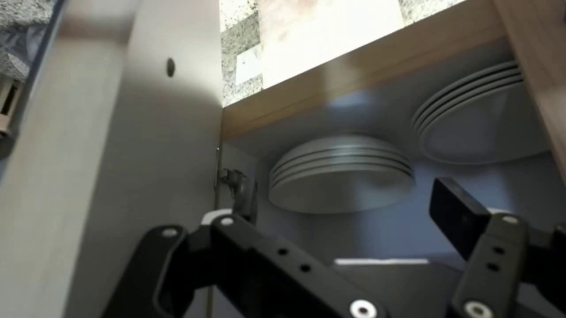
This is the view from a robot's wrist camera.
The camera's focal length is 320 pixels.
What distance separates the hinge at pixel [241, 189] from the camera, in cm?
14.4 cm
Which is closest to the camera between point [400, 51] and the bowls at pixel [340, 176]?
point [400, 51]
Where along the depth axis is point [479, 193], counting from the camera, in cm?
54.0 cm
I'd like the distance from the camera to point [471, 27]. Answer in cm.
33.1 cm
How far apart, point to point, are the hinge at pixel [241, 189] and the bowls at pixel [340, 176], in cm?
33.4 cm
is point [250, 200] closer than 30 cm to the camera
yep
